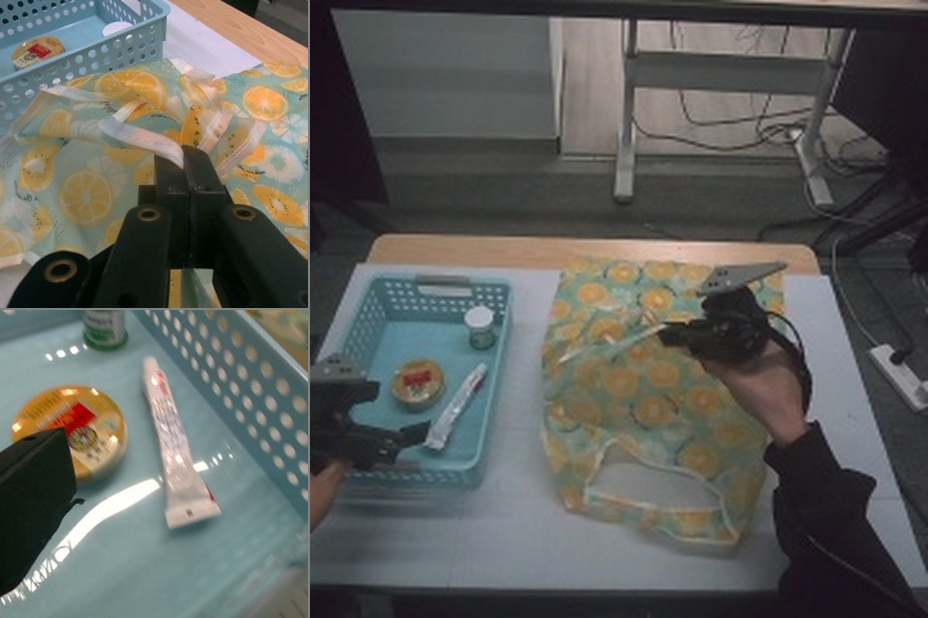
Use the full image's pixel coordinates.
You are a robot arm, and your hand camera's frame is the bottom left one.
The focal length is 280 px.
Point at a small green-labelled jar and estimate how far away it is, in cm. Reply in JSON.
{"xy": [103, 327], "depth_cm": 22.5}
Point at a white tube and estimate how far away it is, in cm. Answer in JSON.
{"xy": [173, 453], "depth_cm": 19.1}
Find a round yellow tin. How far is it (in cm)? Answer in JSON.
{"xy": [74, 428], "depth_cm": 18.0}
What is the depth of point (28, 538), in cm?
6.6
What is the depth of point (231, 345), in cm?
18.3
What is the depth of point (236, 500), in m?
0.200
